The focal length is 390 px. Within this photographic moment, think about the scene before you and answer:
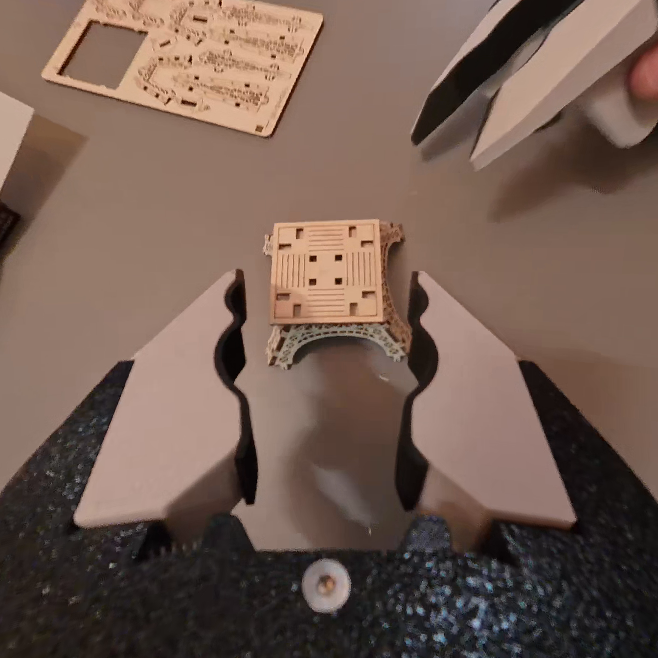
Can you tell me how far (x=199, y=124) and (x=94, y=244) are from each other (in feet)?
0.308

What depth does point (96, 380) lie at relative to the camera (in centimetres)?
20.6

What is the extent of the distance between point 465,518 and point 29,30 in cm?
38.5

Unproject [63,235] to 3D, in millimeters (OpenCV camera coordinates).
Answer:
(-153, -55, 226)

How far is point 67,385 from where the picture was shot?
20.6 cm

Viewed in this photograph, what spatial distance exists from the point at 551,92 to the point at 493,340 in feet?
0.306

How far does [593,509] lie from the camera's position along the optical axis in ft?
0.209

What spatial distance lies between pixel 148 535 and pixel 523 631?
2.04 inches

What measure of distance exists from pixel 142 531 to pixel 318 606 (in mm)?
29

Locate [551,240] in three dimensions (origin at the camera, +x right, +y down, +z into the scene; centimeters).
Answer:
(11.2, -4.5, 19.5)

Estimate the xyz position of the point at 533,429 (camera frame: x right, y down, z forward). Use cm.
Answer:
(3.9, 1.9, 7.7)

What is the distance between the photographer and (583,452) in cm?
7.3

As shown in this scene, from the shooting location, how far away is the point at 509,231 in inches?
7.82

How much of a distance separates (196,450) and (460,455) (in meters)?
0.048

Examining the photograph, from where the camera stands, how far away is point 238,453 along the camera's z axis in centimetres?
7.2

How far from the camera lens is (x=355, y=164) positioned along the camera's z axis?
216 mm

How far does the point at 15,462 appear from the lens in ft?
0.658

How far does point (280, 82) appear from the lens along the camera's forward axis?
231mm
